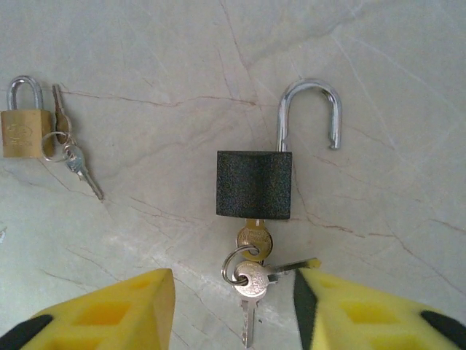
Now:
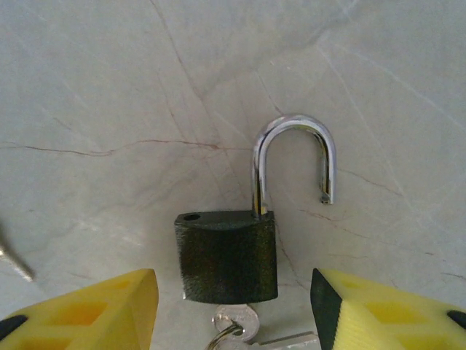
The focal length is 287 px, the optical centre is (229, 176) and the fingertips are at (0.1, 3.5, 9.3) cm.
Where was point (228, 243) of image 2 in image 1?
[255, 166]
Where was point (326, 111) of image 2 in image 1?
[336, 81]
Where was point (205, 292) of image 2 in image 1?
[234, 206]
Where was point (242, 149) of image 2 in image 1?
[272, 106]
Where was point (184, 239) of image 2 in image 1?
[223, 163]
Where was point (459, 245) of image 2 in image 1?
[443, 195]
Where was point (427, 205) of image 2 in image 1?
[415, 158]
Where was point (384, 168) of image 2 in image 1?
[379, 126]
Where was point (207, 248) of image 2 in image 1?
[239, 170]
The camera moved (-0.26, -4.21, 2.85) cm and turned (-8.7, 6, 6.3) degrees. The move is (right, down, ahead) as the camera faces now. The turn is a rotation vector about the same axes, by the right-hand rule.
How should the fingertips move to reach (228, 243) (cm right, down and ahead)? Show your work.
Match in image 1: (255, 166)
Lens distortion: small
Corrected for the turn = (255, 166) rotated by (8.7, -6, -6.3) degrees = (221, 121)
Disparity in y = 121 - 243 = -122 px
Pixels from centre = 121 - 176 = -55 px
Depth = (focal length * move down - pixels from centre * move ahead) / disparity = (287 * (-4.21) - (-55) * 2.85) / (-122) = (-1208.27 - (-156.75)) / (-122) = -1051.52 / (-122) = 8.6 cm
Right of the camera = (x - centre x) * depth / focal length = (228 - 229) * 8.6 / 287 = 0.0 cm
Down from the camera = (y - centre y) * depth / focal length = (243 - 176) * 8.6 / 287 = 2.0 cm
Offset = (right, down, depth) - fingertips = (0.0, 2.0, 8.6) - (0.1, 3.5, 9.3) = (-0.1, -1.5, -0.7) cm
Between the fingers? maybe
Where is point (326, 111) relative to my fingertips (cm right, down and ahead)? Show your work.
Match in image 1: (336, 81)
Lens distortion: small
Corrected for the turn = (336, 81) rotated by (8.7, -6, -6.3) degrees = (295, 23)
Disparity in y = 23 - 111 = -88 px
Pixels from centre = 23 - 176 = -153 px
Depth = (focal length * move down - pixels from centre * move ahead) / disparity = (287 * (-4.21) - (-153) * 2.85) / (-88) = (-1208.27 - (-436.05)) / (-88) = -772.22 / (-88) = 8.8 cm
Right of the camera = (x - centre x) * depth / focal length = (326 - 229) * 8.8 / 287 = 3.0 cm
Down from the camera = (y - centre y) * depth / focal length = (111 - 176) * 8.8 / 287 = -2.0 cm
Offset = (right, down, depth) - fingertips = (3.0, -2.0, 8.8) - (0.1, 3.5, 9.3) = (2.9, -5.5, -0.5) cm
Between the fingers? no
